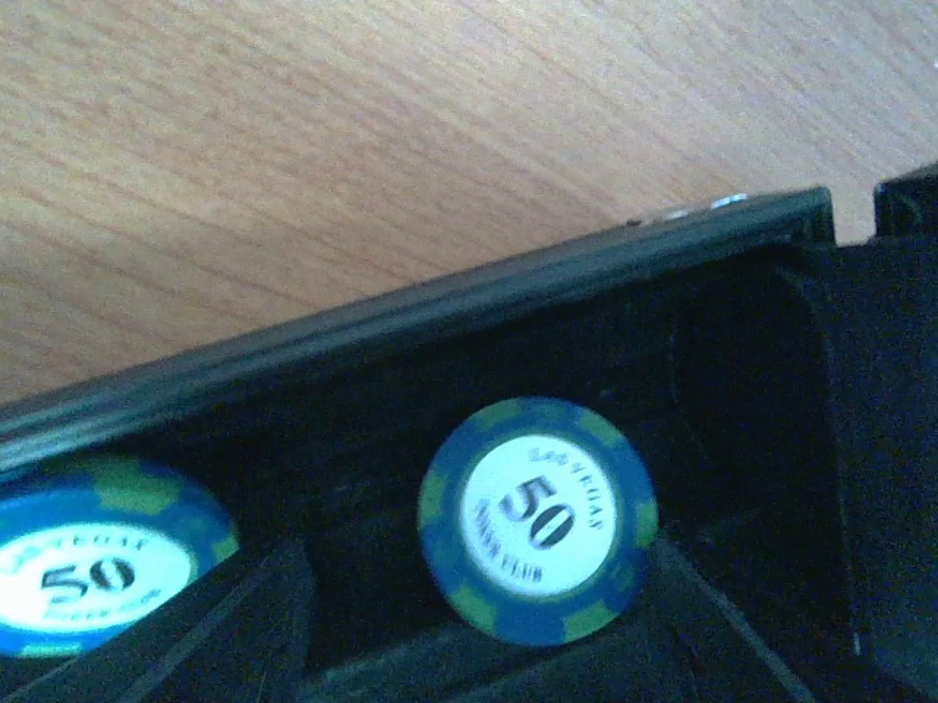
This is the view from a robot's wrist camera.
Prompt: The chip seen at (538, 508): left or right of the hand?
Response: right

